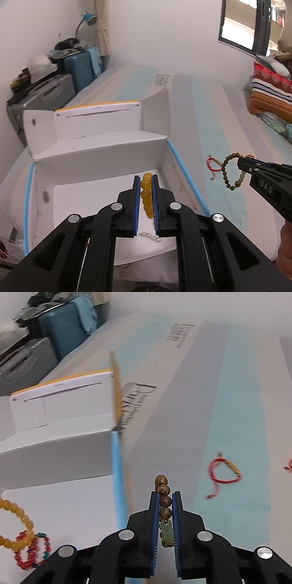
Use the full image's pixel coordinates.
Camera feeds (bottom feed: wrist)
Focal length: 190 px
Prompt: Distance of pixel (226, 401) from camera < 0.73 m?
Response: yep

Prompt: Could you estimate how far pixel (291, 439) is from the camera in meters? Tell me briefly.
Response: Roughly 0.391 m.

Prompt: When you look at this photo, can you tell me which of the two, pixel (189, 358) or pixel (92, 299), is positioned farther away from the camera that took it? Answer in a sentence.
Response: That would be pixel (92, 299).

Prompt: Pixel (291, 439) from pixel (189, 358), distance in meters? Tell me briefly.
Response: Best guess: 0.481 m.

